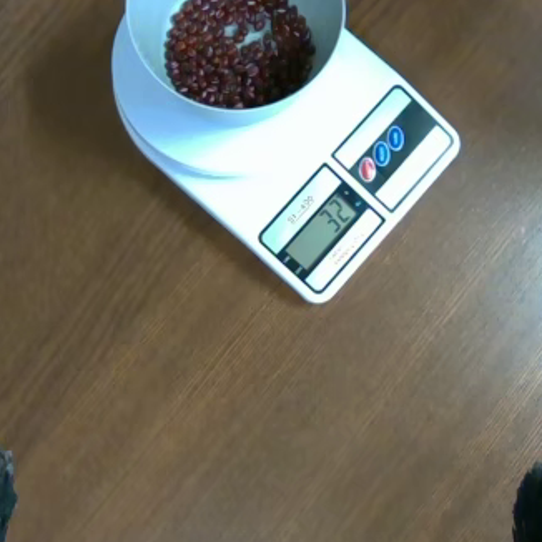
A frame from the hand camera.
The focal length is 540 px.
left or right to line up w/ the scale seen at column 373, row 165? Right
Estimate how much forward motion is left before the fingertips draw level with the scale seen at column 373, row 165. 28.9 cm
